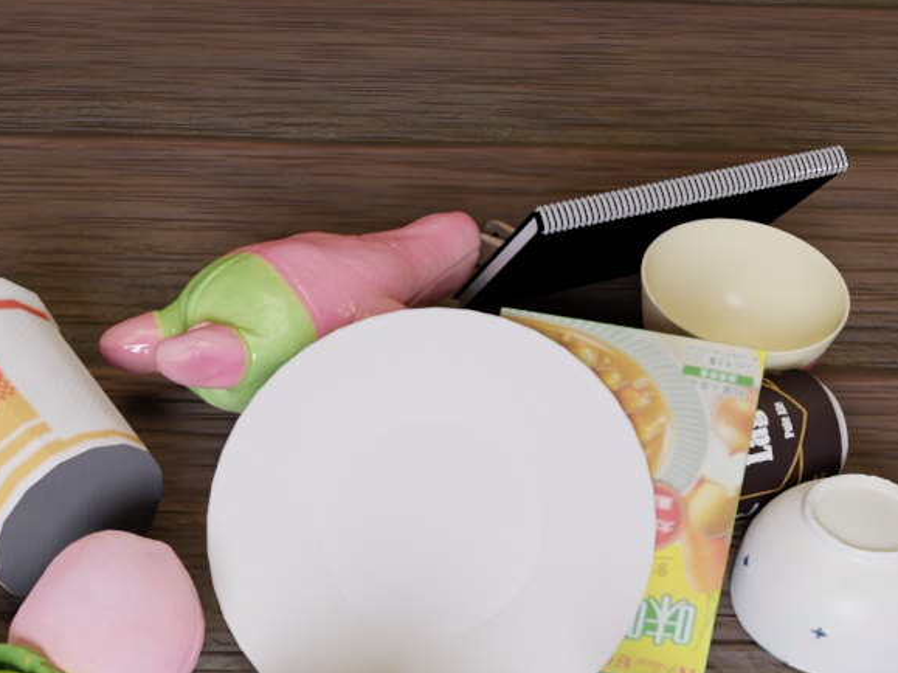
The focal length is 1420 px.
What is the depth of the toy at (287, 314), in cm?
81.3
